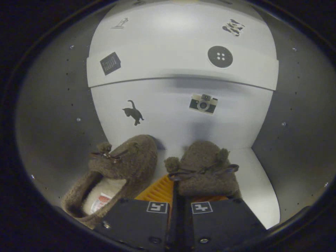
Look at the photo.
Query: Could you tell me how far apart the cabinet @ x=261, y=175 and the spot at x=110, y=138 really are? Round it. Answer in a sentence.
Result: As the crow flies, the cabinet @ x=261, y=175 to the spot at x=110, y=138 is 35 cm.
Query: So how far away from us is the spot at x=182, y=80 in this picture? Round it. Answer in a sentence.
Result: The camera is separated from the spot at x=182, y=80 by 16 cm.
Query: Verify: the cabinet @ x=261, y=175 has smaller depth from the camera than the spot at x=110, y=138.
Result: yes
Query: Estimate, in the real 3D scene, the distance from the spot at x=176, y=102 to the spot at x=147, y=87. Round it. Answer in a sentence.
Result: Measured in 3D, the distance from the spot at x=176, y=102 to the spot at x=147, y=87 is 6 cm.
Query: dist the spot at x=85, y=153 to the spot at x=162, y=59? Round it. Answer in a sentence.
Result: The straight-line distance between the spot at x=85, y=153 and the spot at x=162, y=59 is 23 cm.
Query: What's the distance to the spot at x=162, y=59 from the camera position? Round it. Answer in a sentence.
Result: The depth of the spot at x=162, y=59 is 15 cm.
Query: How much distance separates the camera from the spot at x=268, y=114? Round it. Answer in a sentence.
Result: From where the picture was taken, the spot at x=268, y=114 is about 16 cm away.
